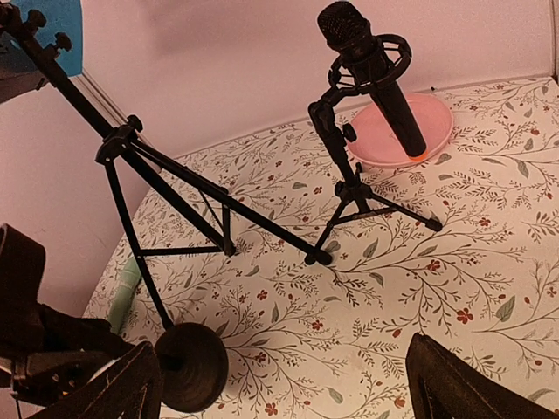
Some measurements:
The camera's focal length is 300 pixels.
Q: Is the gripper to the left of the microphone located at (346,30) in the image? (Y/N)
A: Y
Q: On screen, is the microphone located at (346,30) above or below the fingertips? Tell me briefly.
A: In the image, the microphone located at (346,30) is above the fingertips.
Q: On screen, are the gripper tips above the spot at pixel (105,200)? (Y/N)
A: N.
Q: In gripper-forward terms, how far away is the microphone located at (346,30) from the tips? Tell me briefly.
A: 22.9 centimetres from the fingertips.
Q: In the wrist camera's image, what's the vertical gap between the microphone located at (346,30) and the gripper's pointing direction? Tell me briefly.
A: Should be 13.5 centimetres up.
